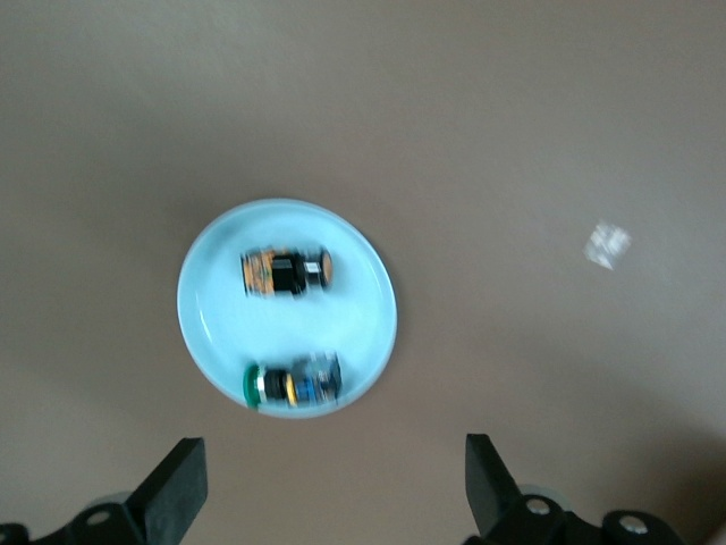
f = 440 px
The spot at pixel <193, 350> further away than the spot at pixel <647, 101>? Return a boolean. true
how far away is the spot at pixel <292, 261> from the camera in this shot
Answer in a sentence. The spot at pixel <292, 261> lies at roughly 0.342 metres from the camera.
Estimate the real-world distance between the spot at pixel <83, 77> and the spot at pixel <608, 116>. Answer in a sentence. Measured in 3D, the distance from the spot at pixel <83, 77> to the spot at pixel <608, 116> is 0.414 metres.
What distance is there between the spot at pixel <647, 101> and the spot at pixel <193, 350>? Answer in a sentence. The segment joining the spot at pixel <647, 101> and the spot at pixel <193, 350> has a length of 0.410 metres.
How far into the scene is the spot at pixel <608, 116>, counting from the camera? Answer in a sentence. Measured from the camera, the spot at pixel <608, 116> is 0.327 metres away.
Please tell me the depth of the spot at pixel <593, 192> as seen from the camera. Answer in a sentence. Along the camera's viewing axis, the spot at pixel <593, 192> is 0.340 metres out.
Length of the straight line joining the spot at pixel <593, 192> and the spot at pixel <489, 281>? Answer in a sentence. Between the spot at pixel <593, 192> and the spot at pixel <489, 281>, the distance is 0.105 metres.
